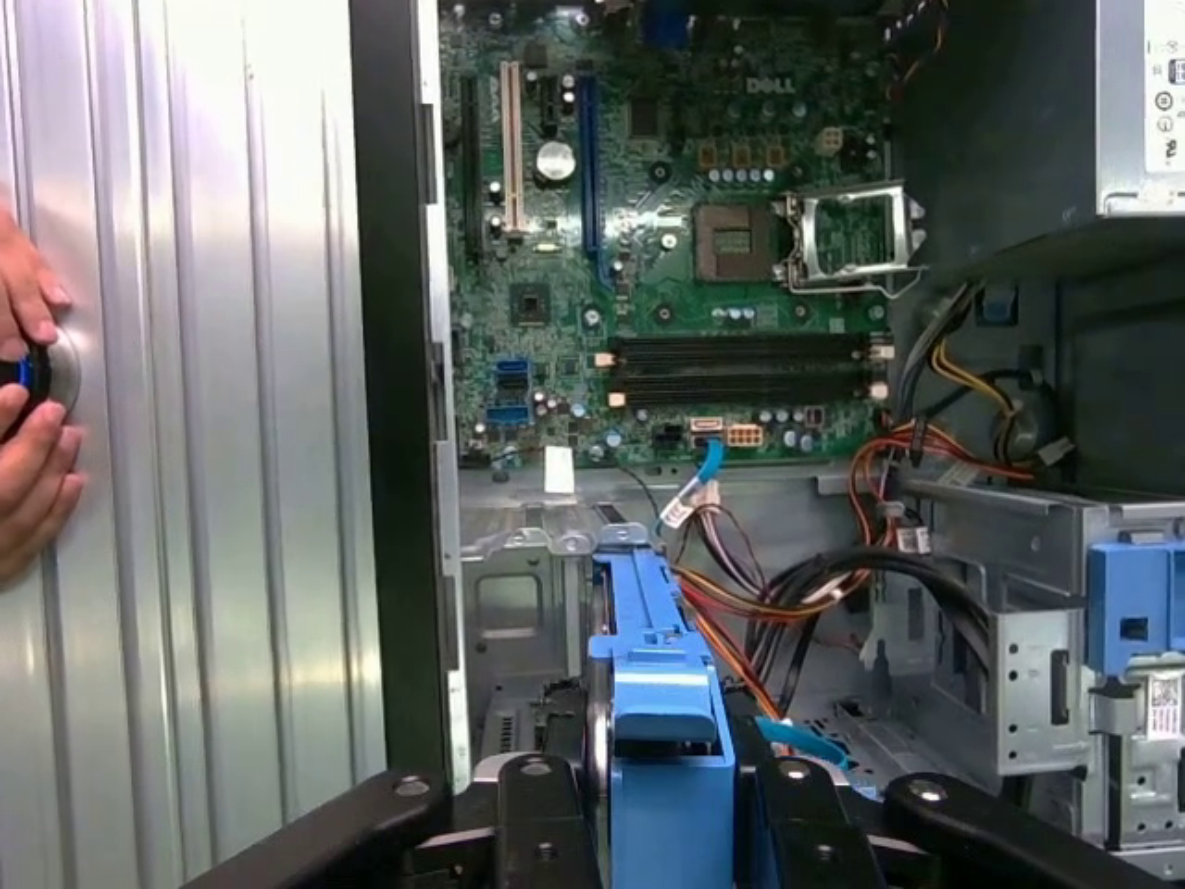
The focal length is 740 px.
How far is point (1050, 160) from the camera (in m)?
0.28
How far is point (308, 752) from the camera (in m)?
0.41
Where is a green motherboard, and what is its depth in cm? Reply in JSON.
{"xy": [626, 332], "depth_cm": 39.0}
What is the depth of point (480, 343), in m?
0.39
